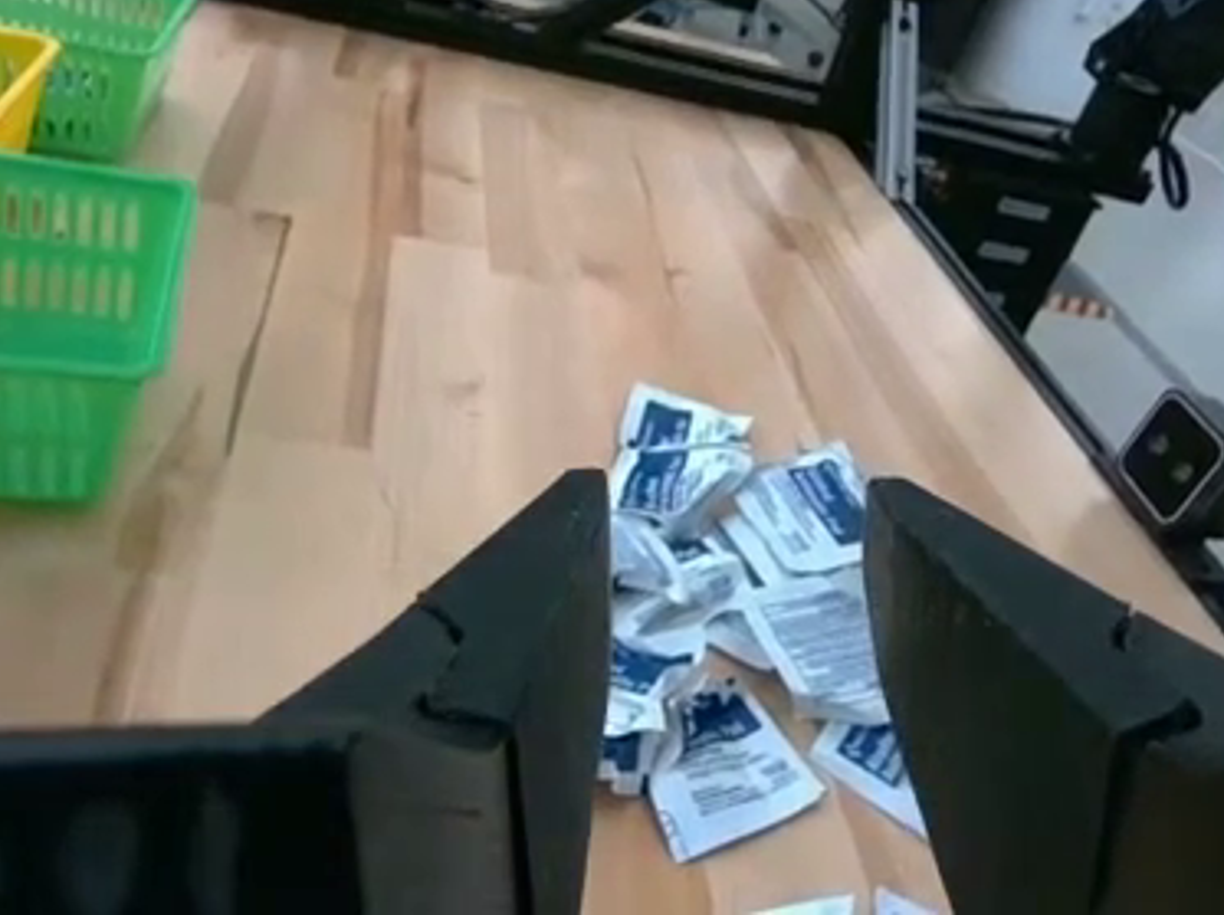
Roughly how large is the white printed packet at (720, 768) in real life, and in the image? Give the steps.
Real span ~ 3.9 cm
Edges: (688, 703), (754, 835)
Span in the image = sqrt((754 - 688)**2 + (835 - 703)**2) = 148 px
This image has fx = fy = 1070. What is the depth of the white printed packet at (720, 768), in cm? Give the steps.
Depth = focal length * real span / span in the image = 1070 * 3.9 / 148 = 28.2 cm
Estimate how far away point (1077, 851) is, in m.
0.065
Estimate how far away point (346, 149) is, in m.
0.562
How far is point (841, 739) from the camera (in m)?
0.306
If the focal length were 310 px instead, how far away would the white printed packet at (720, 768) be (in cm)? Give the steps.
Depth = focal length * real span / span in the image = 310 * 3.9 / 148 = 8.2 cm
